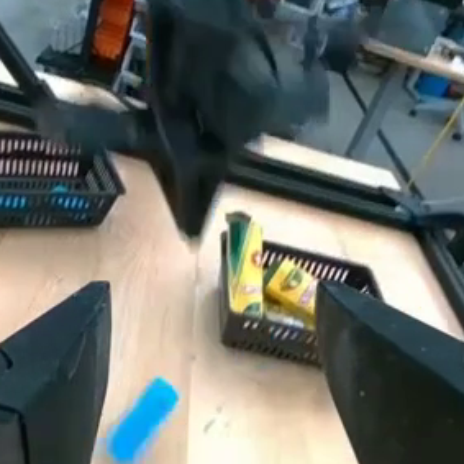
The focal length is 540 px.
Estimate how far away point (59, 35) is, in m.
2.993
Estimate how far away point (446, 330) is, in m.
0.568
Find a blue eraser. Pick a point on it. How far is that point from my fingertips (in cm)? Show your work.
Where the fingertips would meet: at (214, 302), depth ≈ 10.9 cm
Blue eraser: at (138, 427), depth ≈ 35.5 cm
Ahead = object depth − fingertip depth = 35.5 − 10.9 = 24.6 cm
Right of the fingertips ≈ -2.6 cm
Down from the fingertips ≈ 12.5 cm
Distance = √(ahead² + right² + down²) = √(24.6² + (-2.6)² + 12.5²) = 27.7 cm
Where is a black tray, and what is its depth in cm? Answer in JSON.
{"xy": [18, 159], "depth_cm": 56.9}
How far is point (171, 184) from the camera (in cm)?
33.5
